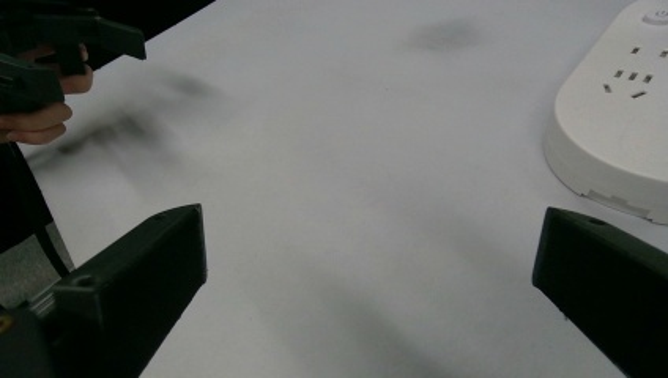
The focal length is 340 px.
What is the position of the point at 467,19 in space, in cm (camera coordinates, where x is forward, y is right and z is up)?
(32.1, 12.6, 15.9)

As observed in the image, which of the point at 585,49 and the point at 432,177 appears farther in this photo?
the point at 585,49

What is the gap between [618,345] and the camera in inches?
2.77

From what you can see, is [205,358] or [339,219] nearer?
[205,358]

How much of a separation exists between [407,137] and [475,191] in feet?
0.21

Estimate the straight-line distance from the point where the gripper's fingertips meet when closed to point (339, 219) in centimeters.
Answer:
10.2

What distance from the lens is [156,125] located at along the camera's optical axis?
1.153 feet

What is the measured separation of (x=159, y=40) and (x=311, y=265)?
0.48 meters

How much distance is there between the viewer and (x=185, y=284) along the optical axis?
0.240ft

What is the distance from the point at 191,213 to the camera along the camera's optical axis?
76mm

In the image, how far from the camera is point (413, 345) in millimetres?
157

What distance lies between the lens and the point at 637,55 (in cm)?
19.3

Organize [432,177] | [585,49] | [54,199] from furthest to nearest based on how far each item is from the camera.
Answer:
[54,199] > [585,49] > [432,177]

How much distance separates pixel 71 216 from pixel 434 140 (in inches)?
11.91

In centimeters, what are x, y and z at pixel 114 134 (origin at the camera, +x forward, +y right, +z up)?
(36.3, -23.4, 5.8)

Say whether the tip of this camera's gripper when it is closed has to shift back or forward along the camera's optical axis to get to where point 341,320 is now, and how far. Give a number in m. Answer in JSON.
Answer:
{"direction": "forward", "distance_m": 0.061}

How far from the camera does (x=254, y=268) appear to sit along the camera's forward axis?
0.21 metres

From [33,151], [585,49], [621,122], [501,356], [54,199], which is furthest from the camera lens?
[33,151]

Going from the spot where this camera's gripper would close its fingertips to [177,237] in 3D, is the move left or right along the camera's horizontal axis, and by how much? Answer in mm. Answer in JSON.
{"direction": "left", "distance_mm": 41}

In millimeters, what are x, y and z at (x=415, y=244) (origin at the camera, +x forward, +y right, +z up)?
(189, 45, -31)

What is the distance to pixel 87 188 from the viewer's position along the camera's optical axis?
31.1 cm

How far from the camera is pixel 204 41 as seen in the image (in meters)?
0.46

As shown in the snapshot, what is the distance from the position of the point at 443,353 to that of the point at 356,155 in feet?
0.46

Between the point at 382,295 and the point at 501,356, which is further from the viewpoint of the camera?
the point at 382,295

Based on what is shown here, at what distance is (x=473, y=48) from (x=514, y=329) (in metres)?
0.23

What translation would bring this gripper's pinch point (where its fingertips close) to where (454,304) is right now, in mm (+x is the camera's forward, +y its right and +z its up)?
(51, 49, -49)

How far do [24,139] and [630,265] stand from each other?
39.9cm
